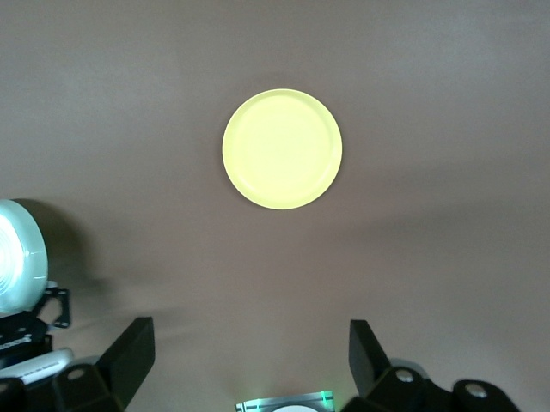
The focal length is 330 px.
Comparing the spot at pixel <95, 187> and the spot at pixel <45, 326>, the smaller distance from the camera belongs to the spot at pixel <45, 326>.
A straight line from the spot at pixel <2, 160> to the spot at pixel <95, 187> would be 5.8 inches long.
The actual distance between the spot at pixel <45, 326> and the spot at pixel <119, 280> is close to 6.4 inches.
From the lens, the spot at pixel <35, 87> is about 19.4 inches away.
